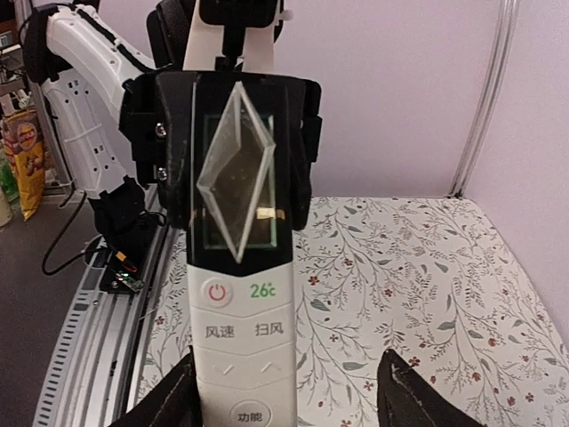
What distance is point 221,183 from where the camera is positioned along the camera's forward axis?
7.5 cm

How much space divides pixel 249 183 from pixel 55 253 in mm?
624

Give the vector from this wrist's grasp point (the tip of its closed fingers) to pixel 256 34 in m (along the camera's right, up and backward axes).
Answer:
(-0.015, 0.137, -0.035)

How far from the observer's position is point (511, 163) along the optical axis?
0.540 metres

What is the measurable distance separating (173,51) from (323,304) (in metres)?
0.394

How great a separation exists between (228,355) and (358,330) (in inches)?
15.22

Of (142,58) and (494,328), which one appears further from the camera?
(494,328)

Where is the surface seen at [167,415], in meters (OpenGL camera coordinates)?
(-0.030, -0.052, -0.062)

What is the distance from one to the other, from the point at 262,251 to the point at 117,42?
0.315 meters

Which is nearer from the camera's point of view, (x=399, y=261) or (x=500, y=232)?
(x=399, y=261)

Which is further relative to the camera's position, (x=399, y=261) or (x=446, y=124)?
(x=446, y=124)

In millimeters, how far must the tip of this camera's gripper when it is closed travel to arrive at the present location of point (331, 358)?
327

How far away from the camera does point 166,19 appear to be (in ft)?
0.575

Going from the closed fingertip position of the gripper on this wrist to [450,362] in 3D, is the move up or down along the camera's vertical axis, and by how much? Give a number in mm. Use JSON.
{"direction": "down", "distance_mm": 169}

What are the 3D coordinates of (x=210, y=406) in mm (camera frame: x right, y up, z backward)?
(-22, -56, -73)

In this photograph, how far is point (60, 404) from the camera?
0.906 feet

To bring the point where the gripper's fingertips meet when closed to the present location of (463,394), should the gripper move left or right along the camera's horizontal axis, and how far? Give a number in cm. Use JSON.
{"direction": "right", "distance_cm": 24.7}

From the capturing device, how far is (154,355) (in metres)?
0.365

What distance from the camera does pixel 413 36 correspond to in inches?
20.11

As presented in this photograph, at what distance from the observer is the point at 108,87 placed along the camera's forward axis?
0.252 meters

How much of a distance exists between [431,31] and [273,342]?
2.177 feet

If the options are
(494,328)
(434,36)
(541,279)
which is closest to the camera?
(494,328)

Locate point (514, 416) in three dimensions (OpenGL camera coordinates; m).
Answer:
(0.327, -0.293, -0.277)

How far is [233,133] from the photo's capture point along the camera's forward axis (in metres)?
0.076

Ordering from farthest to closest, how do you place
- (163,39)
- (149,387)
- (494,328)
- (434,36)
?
(434,36)
(494,328)
(149,387)
(163,39)

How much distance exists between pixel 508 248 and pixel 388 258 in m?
0.313

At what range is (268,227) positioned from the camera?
7.8 centimetres
